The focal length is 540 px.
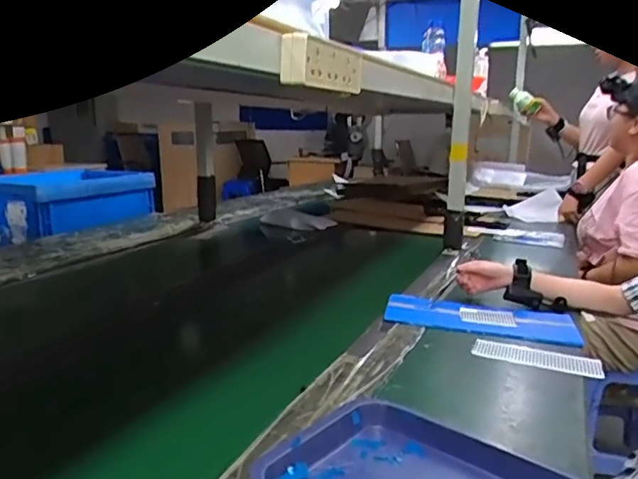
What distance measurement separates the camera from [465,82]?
1.43m

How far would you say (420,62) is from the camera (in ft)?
4.48

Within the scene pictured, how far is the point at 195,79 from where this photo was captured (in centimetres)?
211.6

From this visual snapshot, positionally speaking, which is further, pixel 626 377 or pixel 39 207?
pixel 39 207

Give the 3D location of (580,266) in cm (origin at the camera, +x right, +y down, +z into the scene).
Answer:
(80.0, 8.4, 166.4)

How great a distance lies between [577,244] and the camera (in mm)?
1646

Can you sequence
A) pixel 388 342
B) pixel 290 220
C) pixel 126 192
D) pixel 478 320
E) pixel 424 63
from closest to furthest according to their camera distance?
pixel 388 342, pixel 478 320, pixel 424 63, pixel 290 220, pixel 126 192

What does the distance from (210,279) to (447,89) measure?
3.357ft

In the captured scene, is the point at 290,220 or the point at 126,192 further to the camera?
the point at 126,192

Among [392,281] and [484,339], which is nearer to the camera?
[484,339]

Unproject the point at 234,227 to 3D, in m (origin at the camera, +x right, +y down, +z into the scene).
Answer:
(-0.303, -0.044, 1.945)

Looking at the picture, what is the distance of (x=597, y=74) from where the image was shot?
224.5 centimetres

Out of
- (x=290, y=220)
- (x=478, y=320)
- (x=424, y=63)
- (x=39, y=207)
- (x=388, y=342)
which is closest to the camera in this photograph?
(x=388, y=342)

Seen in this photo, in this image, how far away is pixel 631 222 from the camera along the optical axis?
1.37m

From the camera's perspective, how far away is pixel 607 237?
1497mm

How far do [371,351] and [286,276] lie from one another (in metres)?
1.23

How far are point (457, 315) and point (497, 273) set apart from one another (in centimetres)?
14.1

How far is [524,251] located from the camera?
5.928 feet

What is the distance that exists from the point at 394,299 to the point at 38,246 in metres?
1.11

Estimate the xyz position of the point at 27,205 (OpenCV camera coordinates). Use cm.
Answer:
(-115.8, -13.4, 216.3)

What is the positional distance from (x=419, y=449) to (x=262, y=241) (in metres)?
1.47

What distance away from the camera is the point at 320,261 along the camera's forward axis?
205.3cm

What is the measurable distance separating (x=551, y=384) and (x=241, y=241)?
133.3cm
